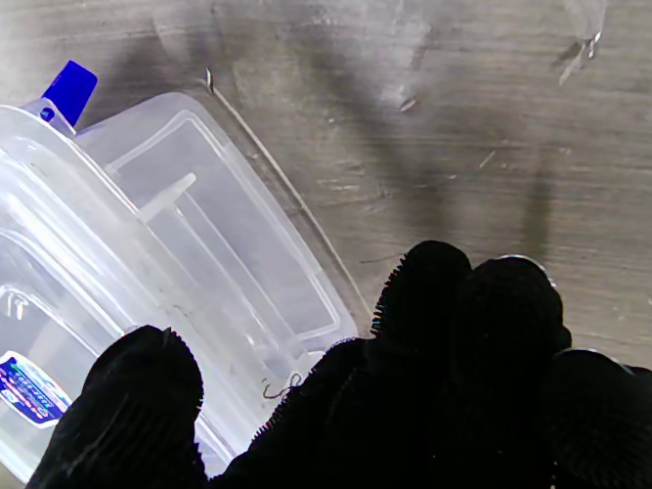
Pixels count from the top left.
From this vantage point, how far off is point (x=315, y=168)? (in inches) 6.9in.
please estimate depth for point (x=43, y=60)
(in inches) 7.7in.
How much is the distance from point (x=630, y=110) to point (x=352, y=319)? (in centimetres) 12.0cm.
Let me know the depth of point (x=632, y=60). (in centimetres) 12.2cm.
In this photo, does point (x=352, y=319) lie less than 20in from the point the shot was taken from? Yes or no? Yes.
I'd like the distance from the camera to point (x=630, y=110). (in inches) 5.0in.
